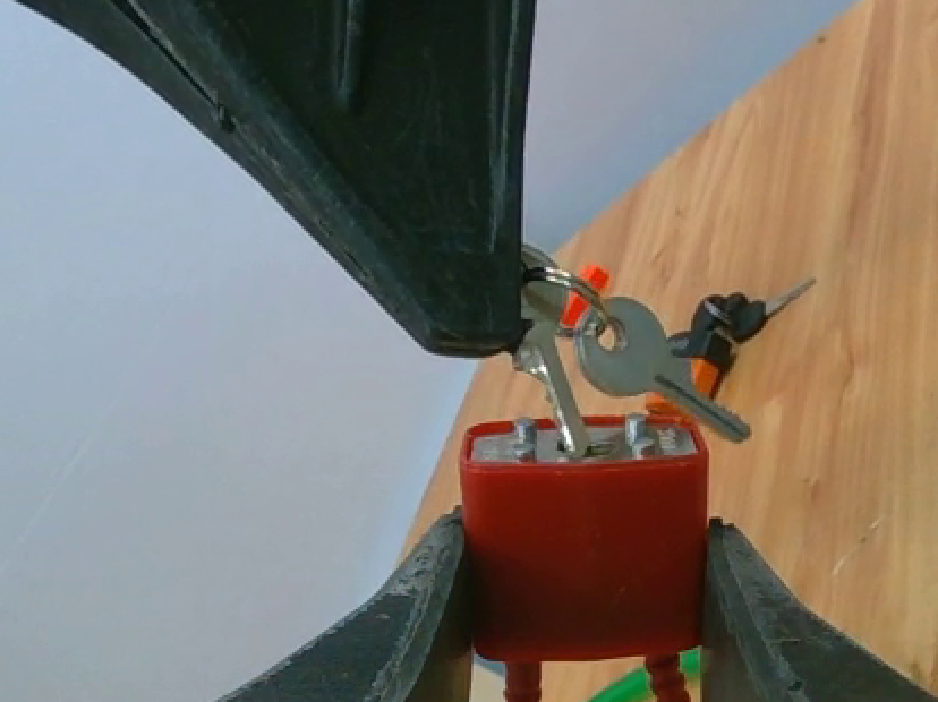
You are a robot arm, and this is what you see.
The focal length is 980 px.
<question>Say the depth of the small red padlock seen at (x=581, y=524).
A: 1.1 inches
B: 2.4 inches
C: 5.1 inches
D: 0.5 inches</question>
<answer>C: 5.1 inches</answer>
<question>3 inches of clearance, enough for the small red padlock seen at (x=581, y=524)?
A: No
B: Yes</question>
<answer>B: Yes</answer>
<question>Give the depth of the small key seen at (x=635, y=365) relative to the camera.
A: 2.8 inches
B: 5.5 inches</question>
<answer>B: 5.5 inches</answer>
